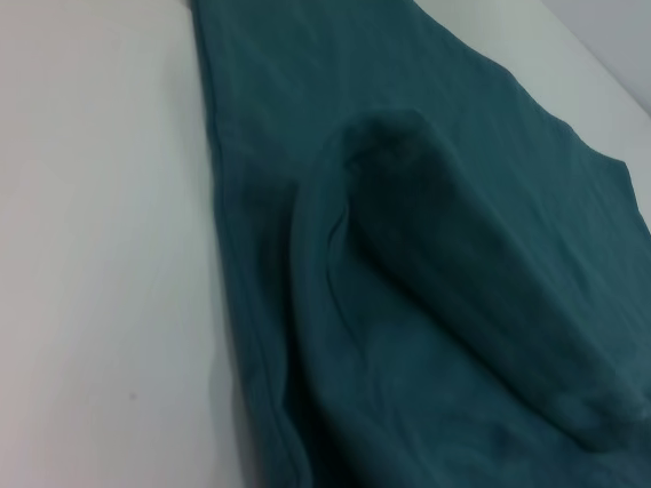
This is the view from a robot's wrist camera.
Camera distance of the shirt located at 414,254, in cm?
Approximately 27.5 cm
From this vantage point, how far off is the surface at 398,303, in cm?
Approximately 27.9 cm
So is the surface at 455,248 further from the camera than 13 cm, would you say?
Yes
